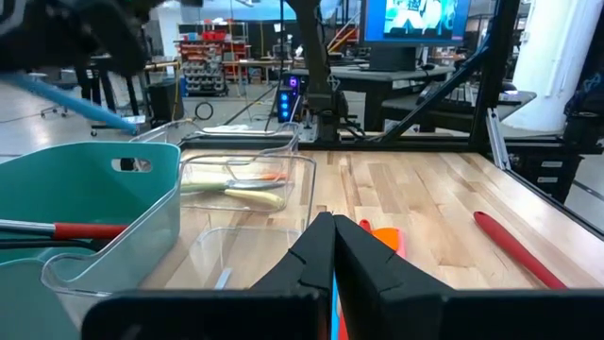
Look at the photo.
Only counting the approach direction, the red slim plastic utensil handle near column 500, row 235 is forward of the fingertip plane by 24.8 cm.
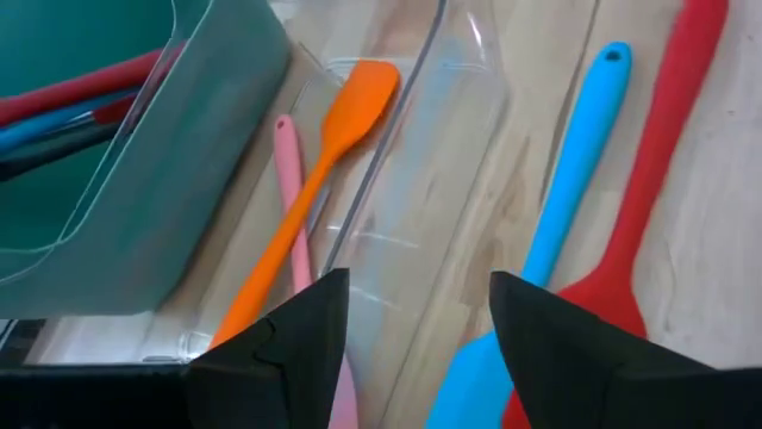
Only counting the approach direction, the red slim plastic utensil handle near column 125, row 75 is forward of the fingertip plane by 16.8 cm.
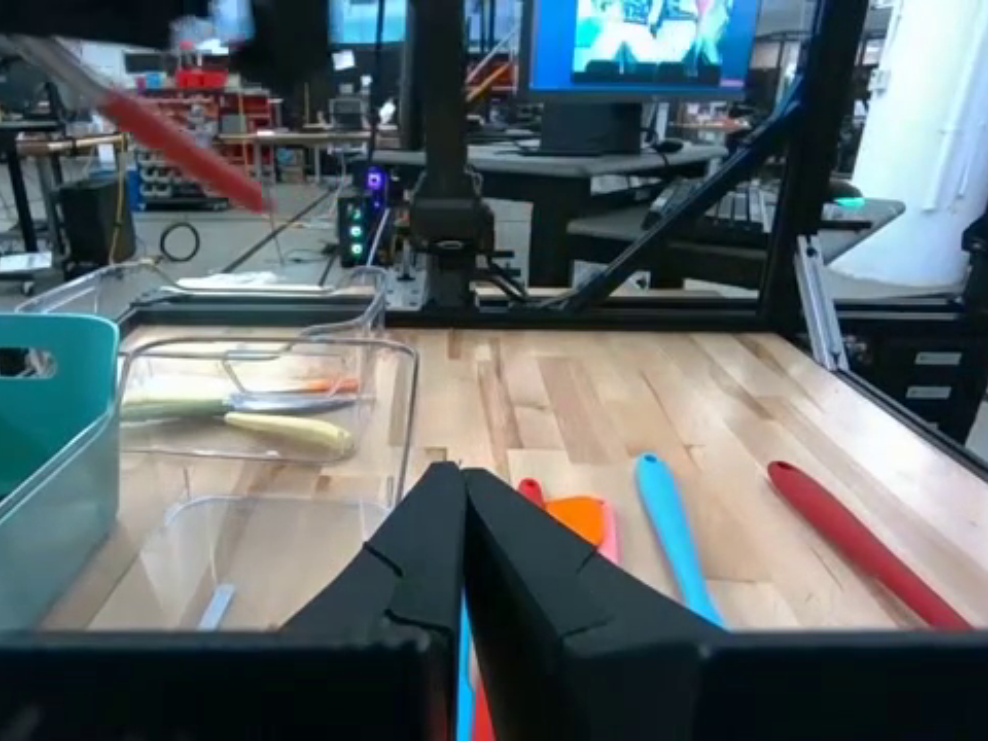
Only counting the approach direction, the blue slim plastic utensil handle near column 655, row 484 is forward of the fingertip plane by 28.4 cm.
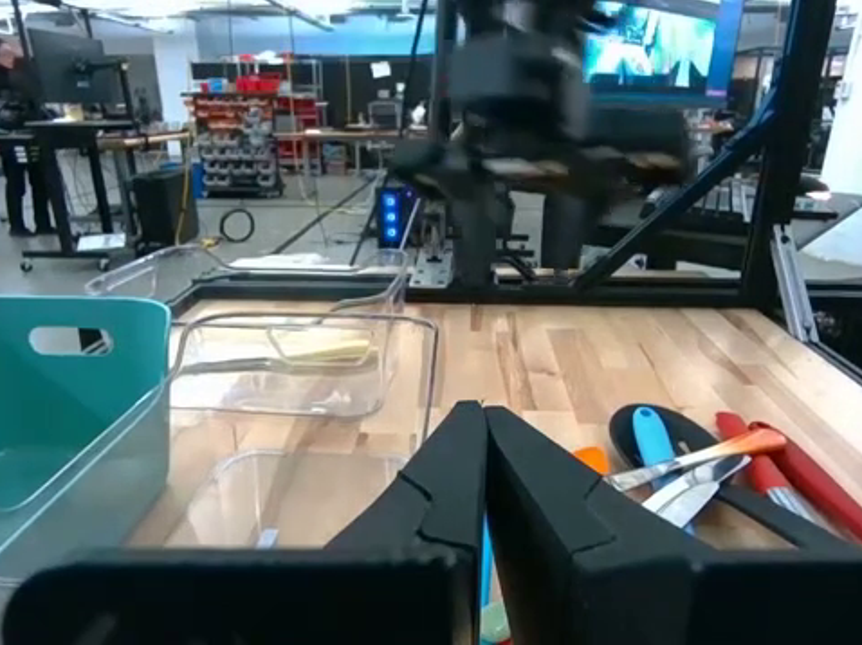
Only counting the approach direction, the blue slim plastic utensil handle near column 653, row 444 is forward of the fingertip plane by 26.3 cm.
